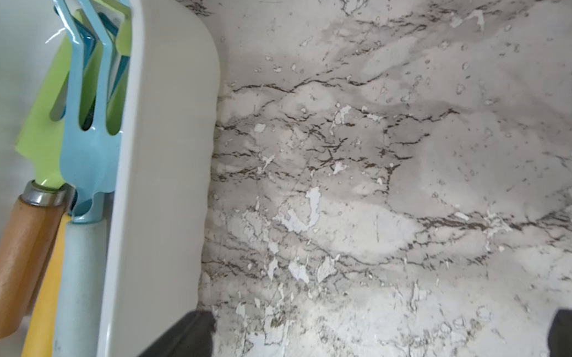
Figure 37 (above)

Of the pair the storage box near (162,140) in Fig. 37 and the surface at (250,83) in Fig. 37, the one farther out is the surface at (250,83) in Fig. 37.
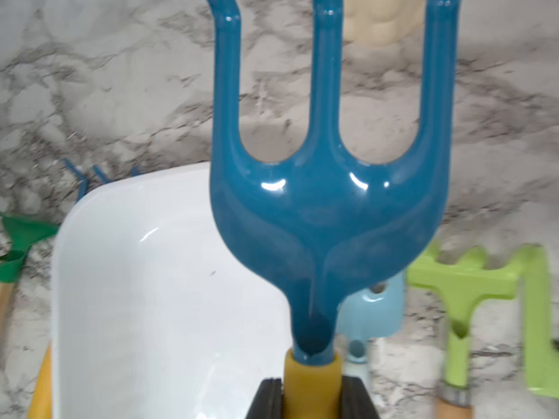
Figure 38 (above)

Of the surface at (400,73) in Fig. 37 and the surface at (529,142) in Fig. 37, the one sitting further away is the surface at (400,73) in Fig. 37.
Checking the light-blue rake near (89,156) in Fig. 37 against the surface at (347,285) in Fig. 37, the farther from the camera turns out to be the light-blue rake near (89,156) in Fig. 37.
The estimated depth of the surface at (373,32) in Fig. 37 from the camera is 17.4 cm.
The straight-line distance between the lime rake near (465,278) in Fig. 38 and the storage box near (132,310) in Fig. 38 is 26.0 cm.
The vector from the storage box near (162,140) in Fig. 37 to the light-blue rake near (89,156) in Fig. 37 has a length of 7.9 cm.
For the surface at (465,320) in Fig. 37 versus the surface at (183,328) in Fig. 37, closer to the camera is the surface at (183,328) in Fig. 37.
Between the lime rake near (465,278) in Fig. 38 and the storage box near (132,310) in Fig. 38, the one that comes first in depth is the lime rake.
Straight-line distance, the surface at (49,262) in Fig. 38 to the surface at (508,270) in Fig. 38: 38.0 cm.
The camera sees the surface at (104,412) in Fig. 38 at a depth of 22.3 cm.
